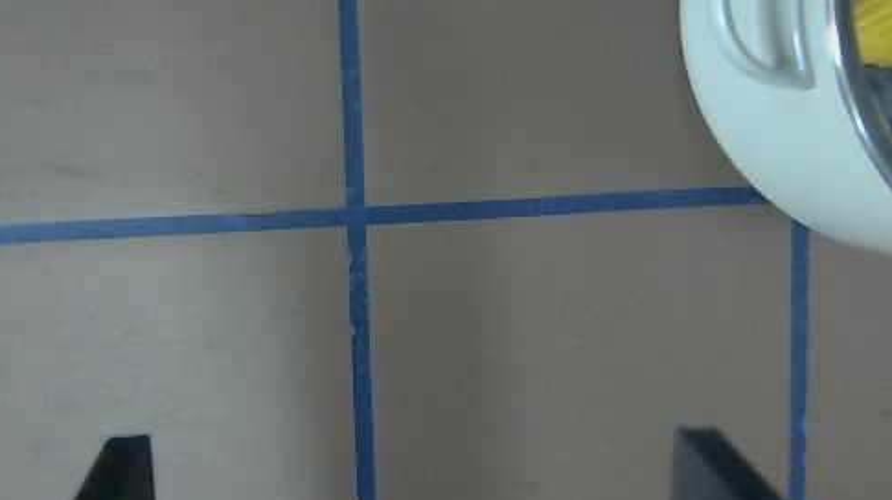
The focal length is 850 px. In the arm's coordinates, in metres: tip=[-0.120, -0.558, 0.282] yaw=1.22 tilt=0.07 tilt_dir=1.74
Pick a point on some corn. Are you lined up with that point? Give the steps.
Corn: pixel (889, 10)
Going straight down, the gripper lands at: (331, 218)
Error right in the picture ≈ 0.246 m
Error up in the picture ≈ 0.100 m
Picture right, in the arm's axes = (cos(yaw), sin(yaw)) = (cos(1.22), sin(1.22)) = (0.344, 0.939)
Picture up, in the arm's axes = (-sin(yaw), cos(yaw)) = (-0.939, 0.344)
Move = error right * picture right + error up * picture up = 0.246 * (0.344, 0.939) + 0.100 * (-0.939, 0.344) = (-0.009, 0.265) m
Target = tip + move = (-0.120, -0.558) + (-0.009, 0.265) = (-0.129, -0.293) m
Distance to move = sqrt((-0.009)^2 + 0.265^2) = 0.265 m
Lined up (within 0.02 m)? 0.265 >= 0.02, so no
